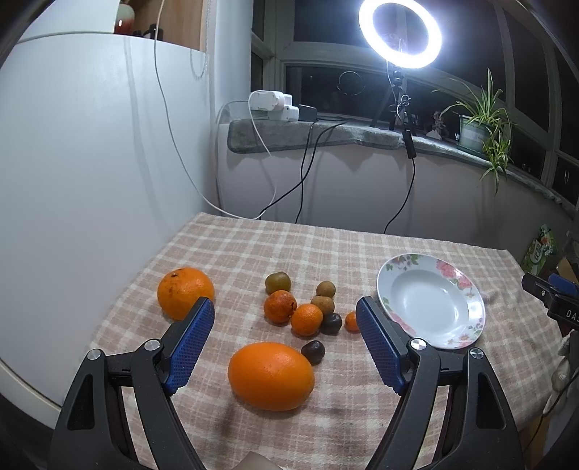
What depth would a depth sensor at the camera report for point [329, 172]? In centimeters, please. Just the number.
53.1
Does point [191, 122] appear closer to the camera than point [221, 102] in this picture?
Yes
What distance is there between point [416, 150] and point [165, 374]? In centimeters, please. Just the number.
59.4
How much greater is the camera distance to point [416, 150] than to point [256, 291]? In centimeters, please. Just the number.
14.7
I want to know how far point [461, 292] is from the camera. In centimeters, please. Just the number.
25.7
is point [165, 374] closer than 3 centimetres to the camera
No
